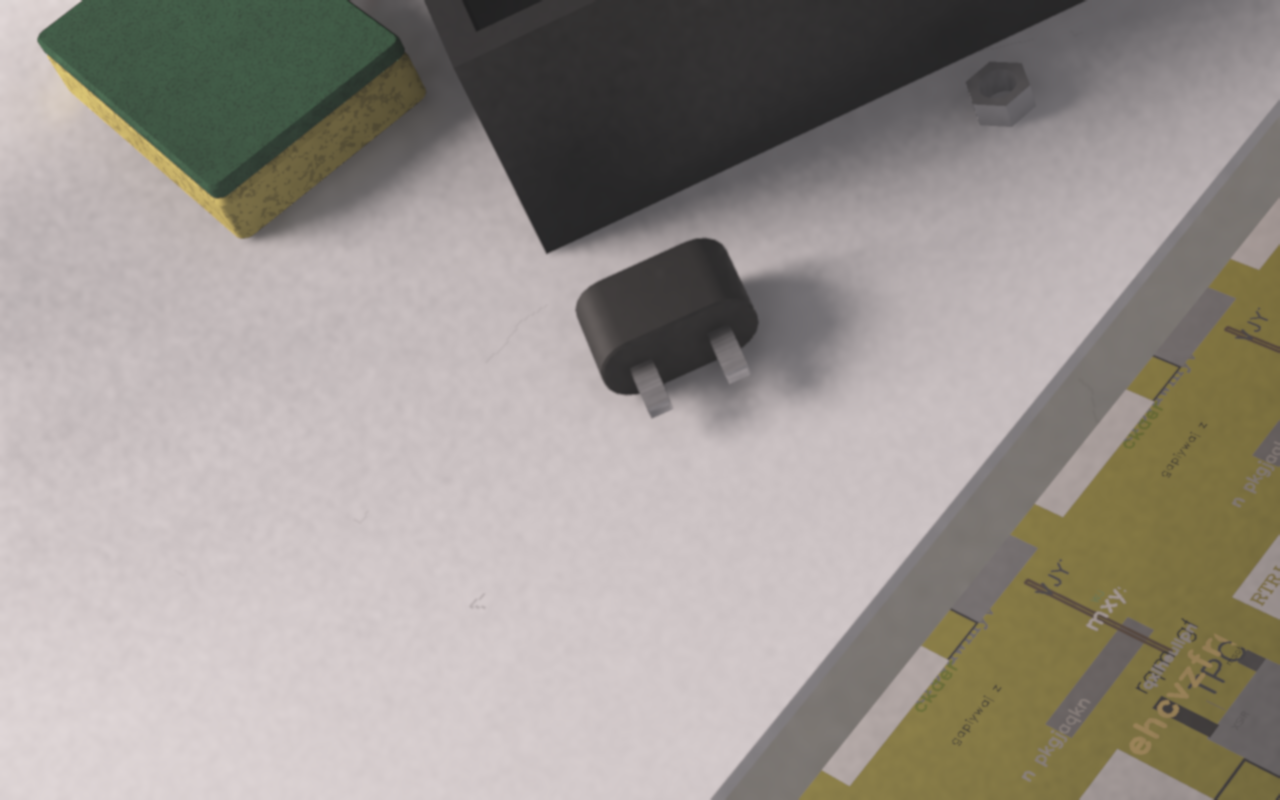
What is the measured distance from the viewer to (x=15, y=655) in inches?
29.65

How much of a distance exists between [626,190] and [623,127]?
23 millimetres

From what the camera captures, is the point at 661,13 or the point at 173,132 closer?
the point at 661,13

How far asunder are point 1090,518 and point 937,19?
1103 mm

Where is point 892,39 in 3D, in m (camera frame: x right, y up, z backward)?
(0.069, 0.099, -0.771)

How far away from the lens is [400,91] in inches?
32.79

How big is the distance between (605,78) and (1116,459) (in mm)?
1165

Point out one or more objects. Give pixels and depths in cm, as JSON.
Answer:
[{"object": "plug", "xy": [668, 321], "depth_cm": 72.8}]

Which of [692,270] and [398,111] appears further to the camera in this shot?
[398,111]

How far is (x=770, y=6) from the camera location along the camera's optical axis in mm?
750

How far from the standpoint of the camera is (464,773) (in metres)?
0.68

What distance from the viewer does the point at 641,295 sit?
737mm

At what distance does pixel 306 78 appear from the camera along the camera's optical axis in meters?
0.83

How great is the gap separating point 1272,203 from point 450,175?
234 millimetres

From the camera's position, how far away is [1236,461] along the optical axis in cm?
183.1

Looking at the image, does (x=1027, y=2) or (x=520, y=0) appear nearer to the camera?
(x=1027, y=2)

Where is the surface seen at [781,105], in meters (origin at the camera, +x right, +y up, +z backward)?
(0.039, 0.081, -0.775)

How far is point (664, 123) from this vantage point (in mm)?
766
